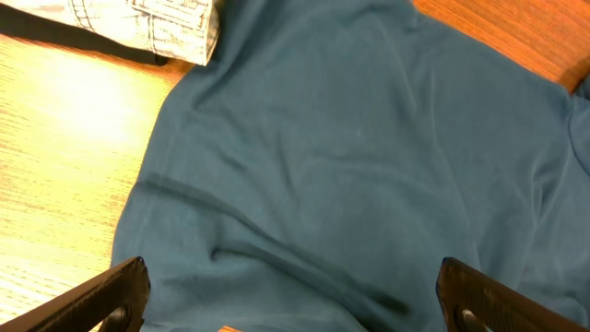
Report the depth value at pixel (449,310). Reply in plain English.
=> From where the picture was taken, pixel (449,310) is about 0.089 metres away.
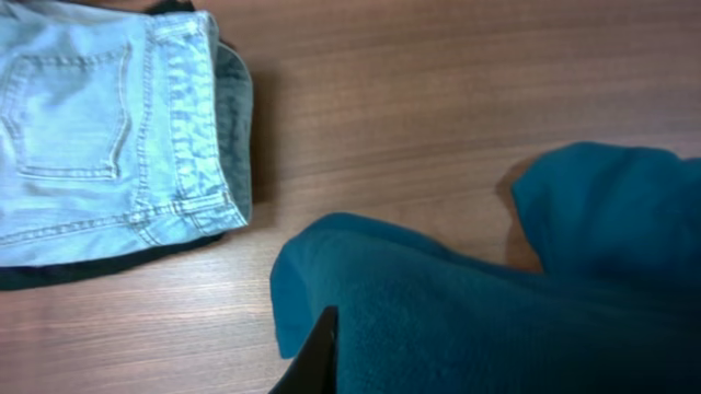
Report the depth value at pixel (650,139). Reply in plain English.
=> From where the picture was taken, pixel (650,139) is about 0.374 metres away.
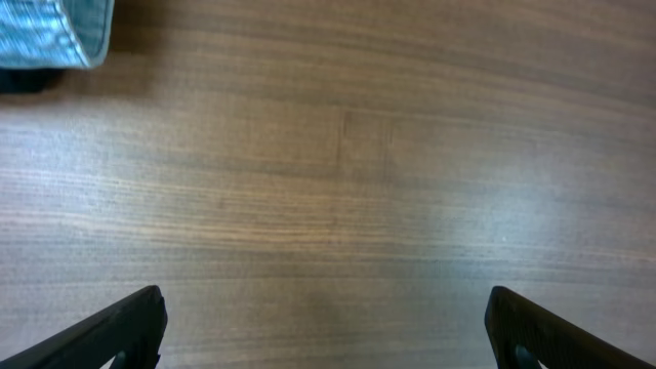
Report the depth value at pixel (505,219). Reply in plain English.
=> From where the picture was taken, pixel (505,219) is about 0.265 metres away.
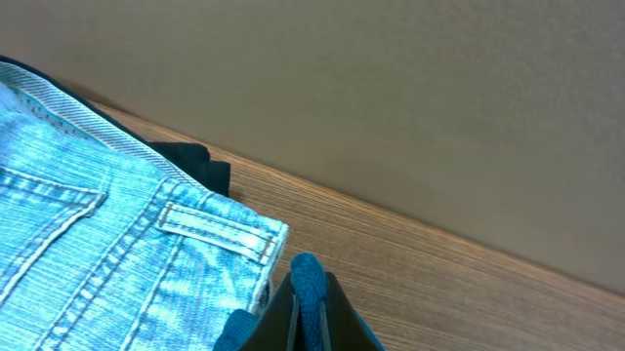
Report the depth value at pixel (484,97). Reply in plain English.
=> From where the picture was taken, pixel (484,97) is about 0.198 metres away.
